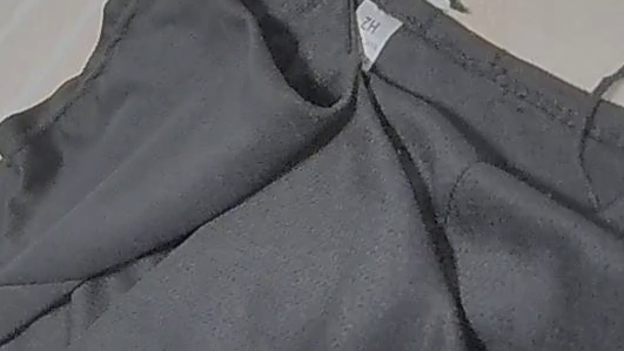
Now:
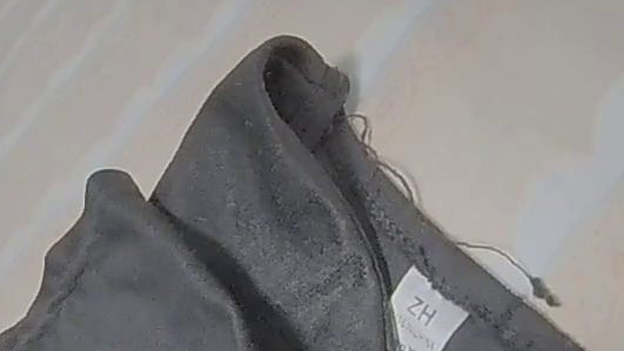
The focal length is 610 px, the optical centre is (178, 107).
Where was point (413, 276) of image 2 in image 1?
[366, 3]
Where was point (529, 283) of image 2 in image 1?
[447, 0]
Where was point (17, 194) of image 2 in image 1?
[64, 6]
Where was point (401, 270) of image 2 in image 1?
out of view
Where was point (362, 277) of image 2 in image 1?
out of view
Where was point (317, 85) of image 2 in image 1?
out of view
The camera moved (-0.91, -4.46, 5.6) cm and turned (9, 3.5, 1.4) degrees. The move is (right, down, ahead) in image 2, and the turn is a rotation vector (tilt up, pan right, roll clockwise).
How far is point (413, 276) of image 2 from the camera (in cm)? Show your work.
In image 1: (366, 3)
Lens distortion: too large to triangulate
Depth by eye ≈ 13.8 cm
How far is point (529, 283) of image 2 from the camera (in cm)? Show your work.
In image 1: (447, 0)
Lens distortion: too large to triangulate
Depth by eye ≈ 11.9 cm
